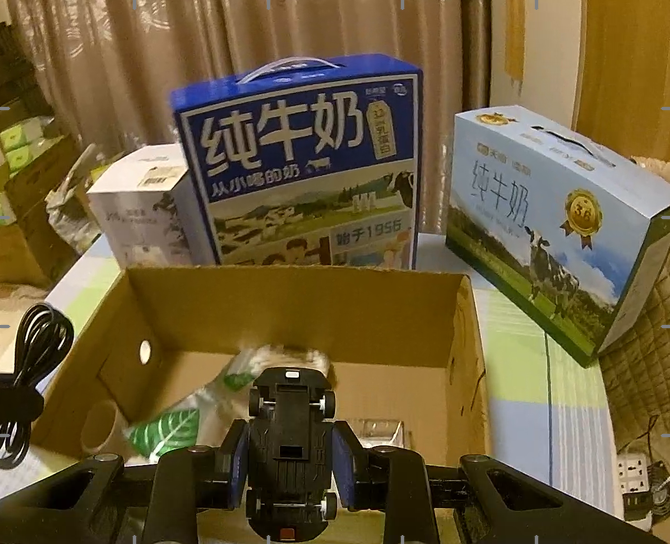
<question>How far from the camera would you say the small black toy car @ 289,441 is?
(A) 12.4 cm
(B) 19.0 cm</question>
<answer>(A) 12.4 cm</answer>
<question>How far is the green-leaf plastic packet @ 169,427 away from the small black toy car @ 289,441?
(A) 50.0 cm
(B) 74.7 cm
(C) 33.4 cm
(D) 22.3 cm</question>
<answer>(D) 22.3 cm</answer>
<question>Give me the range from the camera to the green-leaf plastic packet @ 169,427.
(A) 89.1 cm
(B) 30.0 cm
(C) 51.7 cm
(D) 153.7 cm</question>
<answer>(B) 30.0 cm</answer>
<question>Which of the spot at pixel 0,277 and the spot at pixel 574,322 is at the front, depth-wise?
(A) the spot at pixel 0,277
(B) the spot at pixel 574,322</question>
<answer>(B) the spot at pixel 574,322</answer>
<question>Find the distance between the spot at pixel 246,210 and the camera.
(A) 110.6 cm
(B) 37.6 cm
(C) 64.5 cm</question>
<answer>(B) 37.6 cm</answer>
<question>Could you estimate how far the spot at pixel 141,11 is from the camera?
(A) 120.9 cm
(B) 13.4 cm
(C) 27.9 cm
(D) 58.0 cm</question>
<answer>(A) 120.9 cm</answer>
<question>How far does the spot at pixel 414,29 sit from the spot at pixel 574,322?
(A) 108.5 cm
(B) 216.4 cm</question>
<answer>(A) 108.5 cm</answer>
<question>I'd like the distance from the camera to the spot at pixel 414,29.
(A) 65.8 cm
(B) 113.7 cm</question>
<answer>(B) 113.7 cm</answer>
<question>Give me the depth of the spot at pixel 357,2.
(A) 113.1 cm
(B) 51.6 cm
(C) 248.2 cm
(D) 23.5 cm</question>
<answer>(A) 113.1 cm</answer>
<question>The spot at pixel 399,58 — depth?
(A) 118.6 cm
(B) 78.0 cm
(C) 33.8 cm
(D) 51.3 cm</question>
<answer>(A) 118.6 cm</answer>
